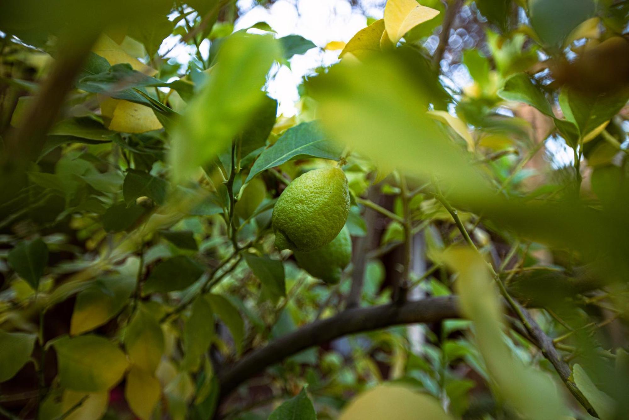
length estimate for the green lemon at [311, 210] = 80 mm
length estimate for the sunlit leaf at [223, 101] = 74 mm
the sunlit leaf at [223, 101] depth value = 202 mm
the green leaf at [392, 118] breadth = 42 mm
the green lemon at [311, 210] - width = 55 mm
